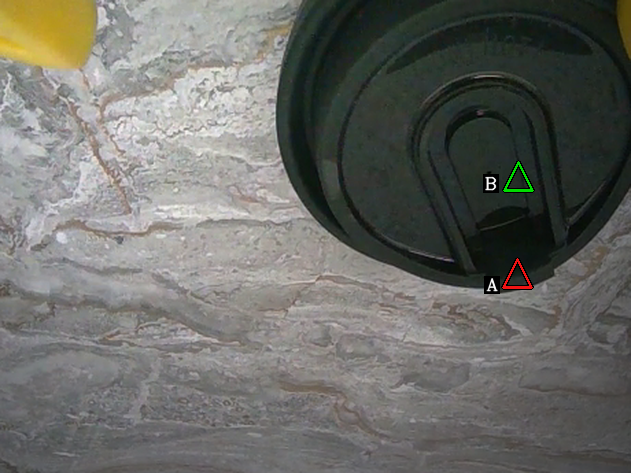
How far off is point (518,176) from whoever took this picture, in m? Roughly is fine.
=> 0.11
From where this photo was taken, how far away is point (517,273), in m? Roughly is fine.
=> 0.12
